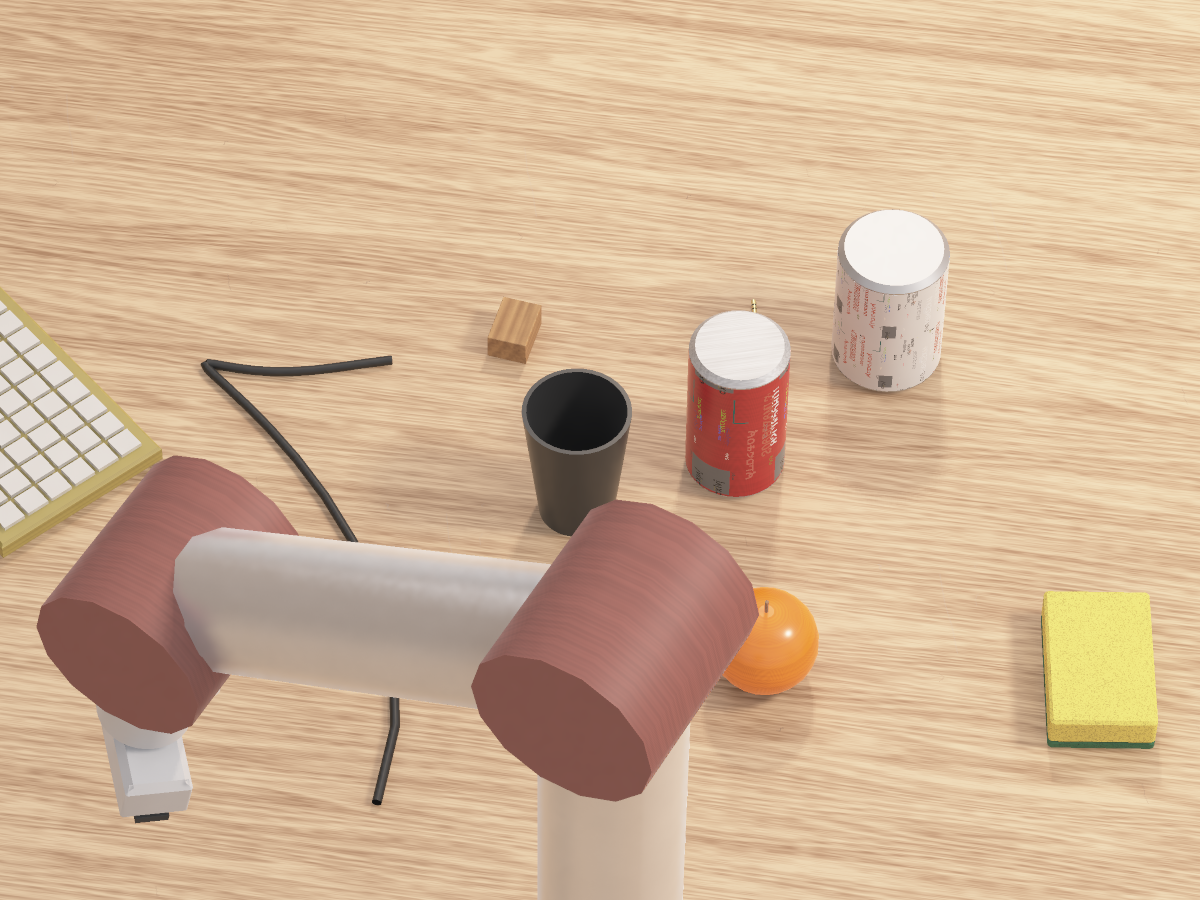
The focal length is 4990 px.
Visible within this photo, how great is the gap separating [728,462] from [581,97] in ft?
1.229

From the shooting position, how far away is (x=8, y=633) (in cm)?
323.0

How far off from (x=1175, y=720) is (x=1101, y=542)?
14.8 centimetres

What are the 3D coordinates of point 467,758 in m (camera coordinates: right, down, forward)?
(-0.084, 0.196, 3.171)

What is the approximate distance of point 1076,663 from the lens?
3.185 metres

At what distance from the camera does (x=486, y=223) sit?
345.0 centimetres

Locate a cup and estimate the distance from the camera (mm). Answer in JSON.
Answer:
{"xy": [575, 443], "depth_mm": 3285}

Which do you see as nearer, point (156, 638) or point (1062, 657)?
point (156, 638)

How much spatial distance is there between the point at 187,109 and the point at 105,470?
0.336 m

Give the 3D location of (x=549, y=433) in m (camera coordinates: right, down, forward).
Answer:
(-0.033, -0.011, 3.269)

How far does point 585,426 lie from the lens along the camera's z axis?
3.273 m

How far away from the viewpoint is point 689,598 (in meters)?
2.548

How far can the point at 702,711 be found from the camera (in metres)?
3.195

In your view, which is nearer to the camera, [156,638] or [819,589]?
[156,638]

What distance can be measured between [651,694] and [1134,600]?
0.764 m

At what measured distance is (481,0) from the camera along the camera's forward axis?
140.99 inches

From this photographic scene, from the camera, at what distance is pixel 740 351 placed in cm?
322.2

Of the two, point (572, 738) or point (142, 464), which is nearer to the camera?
point (572, 738)
